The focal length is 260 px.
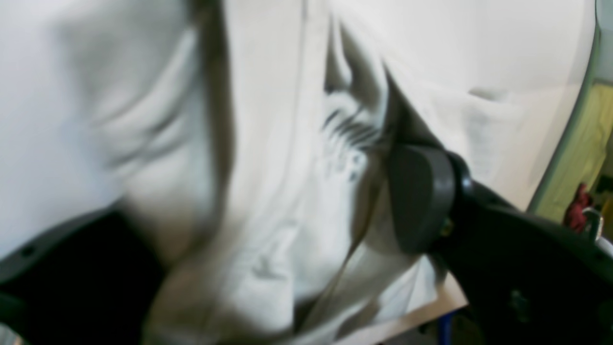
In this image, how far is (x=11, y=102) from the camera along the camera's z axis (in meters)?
0.056
